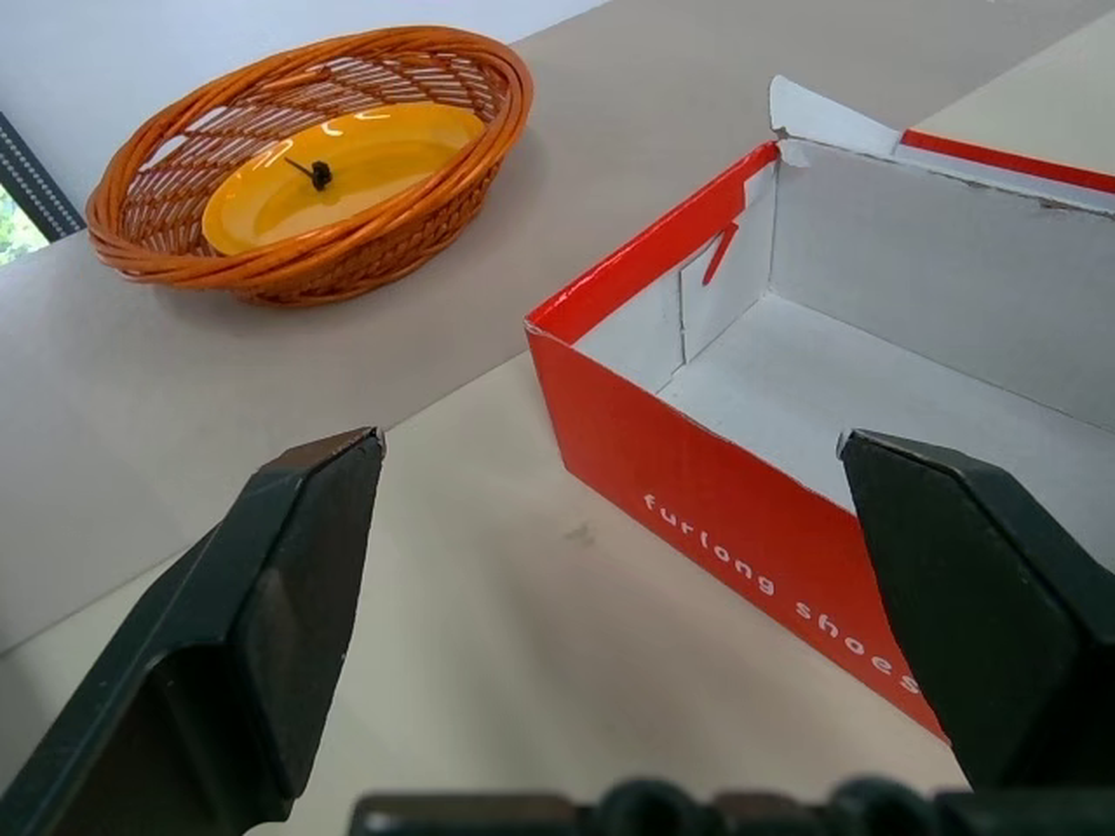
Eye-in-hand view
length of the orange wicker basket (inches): 9.9
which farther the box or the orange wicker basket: orange wicker basket
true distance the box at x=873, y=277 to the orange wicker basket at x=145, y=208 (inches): 16.2
